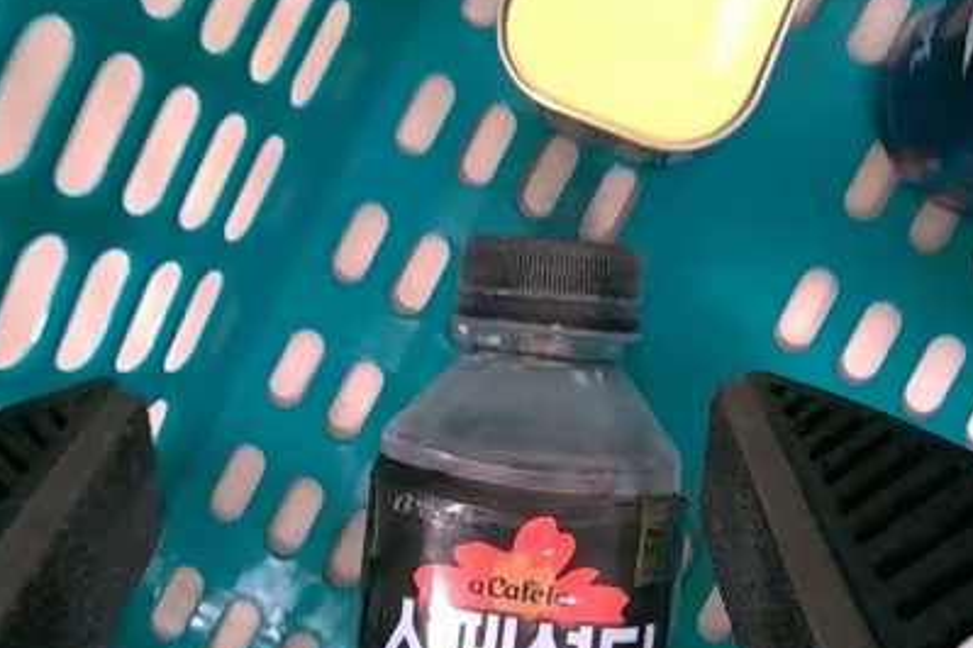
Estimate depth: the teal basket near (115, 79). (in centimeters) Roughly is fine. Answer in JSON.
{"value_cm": 16}

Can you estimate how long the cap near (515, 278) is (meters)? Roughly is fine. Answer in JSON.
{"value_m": 0.04}

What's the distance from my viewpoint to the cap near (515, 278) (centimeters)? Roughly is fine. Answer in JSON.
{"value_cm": 19}

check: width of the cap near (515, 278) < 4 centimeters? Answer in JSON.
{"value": true}

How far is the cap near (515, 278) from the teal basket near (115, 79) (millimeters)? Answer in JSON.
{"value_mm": 81}

